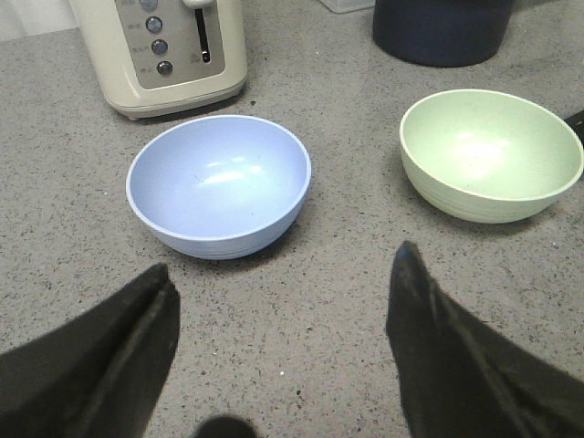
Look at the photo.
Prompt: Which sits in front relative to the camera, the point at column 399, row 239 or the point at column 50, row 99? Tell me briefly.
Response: The point at column 399, row 239 is the nearer one.

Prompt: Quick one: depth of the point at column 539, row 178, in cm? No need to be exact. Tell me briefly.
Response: It's roughly 36 centimeters from the lens.

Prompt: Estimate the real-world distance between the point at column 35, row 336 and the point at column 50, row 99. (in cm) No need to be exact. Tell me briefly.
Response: 30 centimeters or so.

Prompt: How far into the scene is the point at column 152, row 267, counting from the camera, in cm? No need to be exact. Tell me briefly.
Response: It's 10 centimeters away.

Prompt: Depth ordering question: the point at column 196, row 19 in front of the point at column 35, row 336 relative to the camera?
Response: No.

